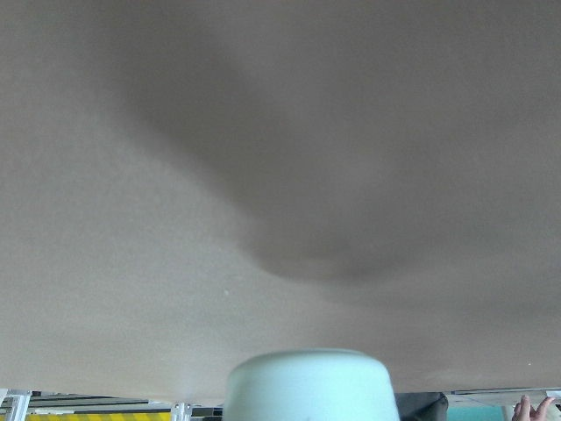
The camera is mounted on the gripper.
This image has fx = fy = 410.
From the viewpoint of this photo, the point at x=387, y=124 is seven centimetres away.
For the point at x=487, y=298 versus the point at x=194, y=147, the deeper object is the point at x=487, y=298.
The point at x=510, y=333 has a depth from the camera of twenty-five centimetres.
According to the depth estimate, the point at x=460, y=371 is forty-two centimetres from the camera.
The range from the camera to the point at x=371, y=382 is twelve centimetres.
